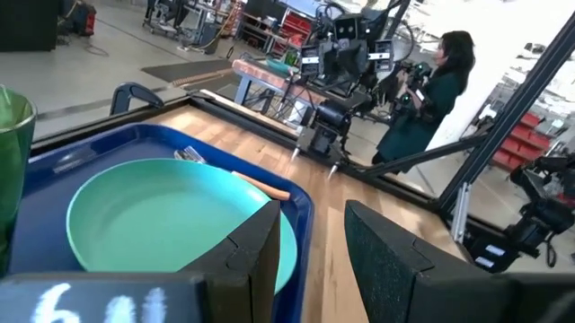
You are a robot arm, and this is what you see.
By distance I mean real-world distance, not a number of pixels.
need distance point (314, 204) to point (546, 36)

477 centimeters

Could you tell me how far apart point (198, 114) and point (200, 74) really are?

354 centimeters

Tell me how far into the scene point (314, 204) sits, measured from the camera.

57 centimeters

